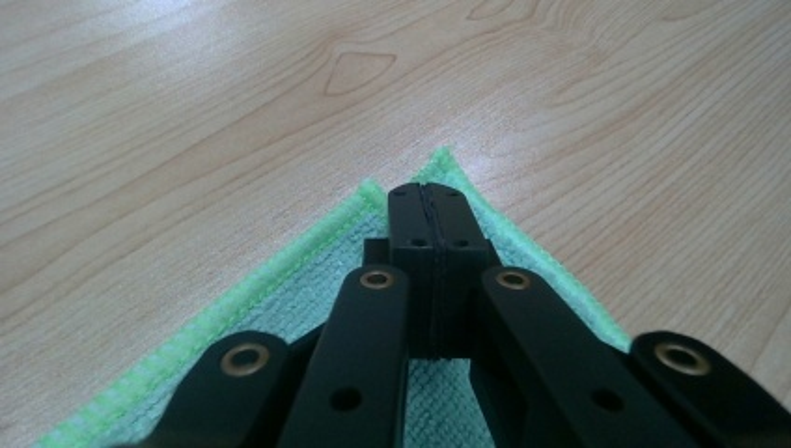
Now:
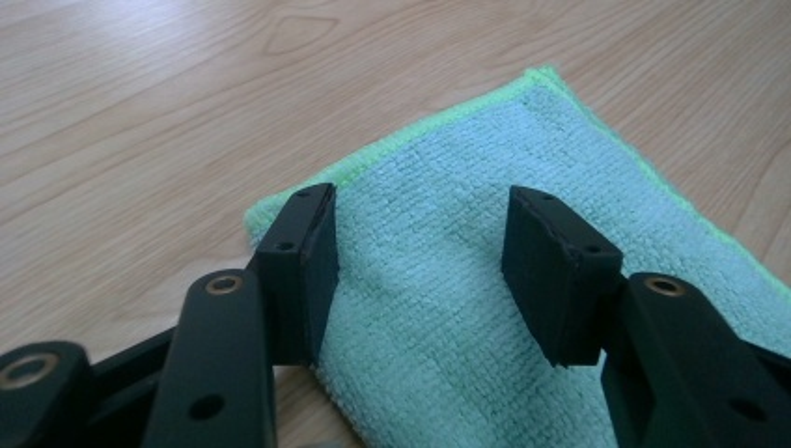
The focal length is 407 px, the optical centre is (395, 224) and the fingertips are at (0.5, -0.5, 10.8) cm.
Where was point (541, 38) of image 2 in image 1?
[601, 73]
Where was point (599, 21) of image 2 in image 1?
[660, 53]
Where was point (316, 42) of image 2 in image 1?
[375, 80]
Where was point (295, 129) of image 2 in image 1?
[358, 177]
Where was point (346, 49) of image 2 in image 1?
[405, 88]
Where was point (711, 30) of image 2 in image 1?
[778, 60]
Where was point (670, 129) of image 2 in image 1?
[731, 175]
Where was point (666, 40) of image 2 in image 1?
[730, 72]
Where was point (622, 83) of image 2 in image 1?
[683, 122]
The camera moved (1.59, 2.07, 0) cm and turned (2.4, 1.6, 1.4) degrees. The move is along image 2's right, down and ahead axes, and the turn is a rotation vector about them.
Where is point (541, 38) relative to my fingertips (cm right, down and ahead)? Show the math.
Same point in image 1: (601, 73)
Lens distortion: small
Corrected for the turn = (601, 73) rotated by (-2.4, -1.6, -1.4) degrees = (581, 89)
Disparity in y = 89 − 38 = 51 px
Pixels from centre = 89 − 224 = -135 px
Depth = (focal length × move down − pixels from centre × move ahead) ÷ disparity = (407 × 2.07 − (-135) × 0) ÷ 51 = (842.49 − 0) ÷ 51 = 842.49 ÷ 51 = 16.5 cm
Right of the camera = (x − centre x) × depth ÷ focal length = (541 − 395) × 16.5 ÷ 407 = 5.9 cm
Down from the camera = (y − centre y) × depth ÷ focal length = (38 − 224) × 16.5 ÷ 407 = -7.5 cm
Offset = (right, down, depth) − fingertips = (5.9, -7.5, 16.5) − (0.5, -0.5, 10.8) = (5.4, -7.0, 5.7) cm
Is that point where the fingertips would close? no
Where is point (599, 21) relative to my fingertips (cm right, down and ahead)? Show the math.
Same point in image 1: (660, 53)
Lens distortion: small
Corrected for the turn = (660, 53) rotated by (-2.4, -1.6, -1.4) degrees = (636, 69)
Disparity in y = 69 − 21 = 48 px
Pixels from centre = 69 − 224 = -155 px
Depth = (focal length × move down − pixels from centre × move ahead) ÷ disparity = (407 × 2.07 − (-155) × 0) ÷ 48 = (842.49 − 0) ÷ 48 = 842.49 ÷ 48 = 17.6 cm
Right of the camera = (x − centre x) × depth ÷ focal length = (599 − 395) × 17.6 ÷ 407 = 8.8 cm
Down from the camera = (y − centre y) × depth ÷ focal length = (21 − 224) × 17.6 ÷ 407 = -8.8 cm
Offset = (right, down, depth) − fingertips = (8.8, -8.8, 17.6) − (0.5, -0.5, 10.8) = (8.3, -8.3, 6.8) cm
Is that point where the fingertips would close? no
